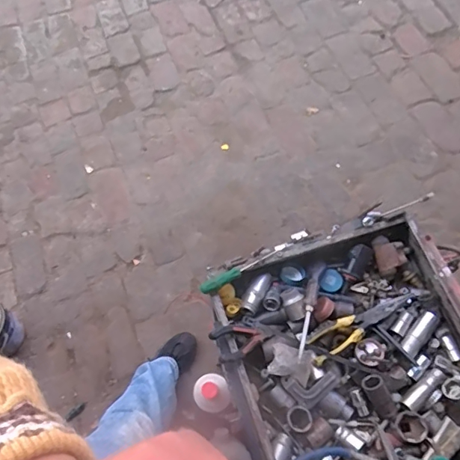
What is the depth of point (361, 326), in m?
0.683
